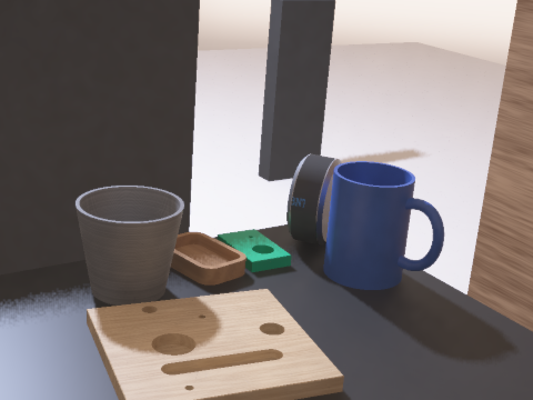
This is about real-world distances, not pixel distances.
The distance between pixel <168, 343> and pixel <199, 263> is 12.0 centimeters.
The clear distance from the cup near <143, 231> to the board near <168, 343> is 1.7 centimeters.
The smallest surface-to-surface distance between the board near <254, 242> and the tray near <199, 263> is 0.4 centimeters.
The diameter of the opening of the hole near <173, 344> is 3.1 centimeters.
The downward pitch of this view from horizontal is 20 deg.
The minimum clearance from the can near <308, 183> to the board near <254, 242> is 2.0 centimeters.
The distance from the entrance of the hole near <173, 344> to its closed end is 0.9 centimeters.
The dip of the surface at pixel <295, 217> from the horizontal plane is 82 deg.
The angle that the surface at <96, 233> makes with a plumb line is 10 deg.
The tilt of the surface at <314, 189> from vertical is 32 deg.
